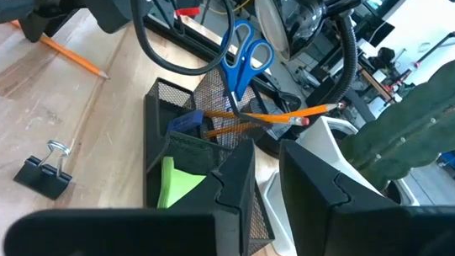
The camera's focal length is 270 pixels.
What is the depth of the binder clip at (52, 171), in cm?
19.2
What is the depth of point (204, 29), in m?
0.69
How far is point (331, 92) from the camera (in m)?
0.44
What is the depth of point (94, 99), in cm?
30.1
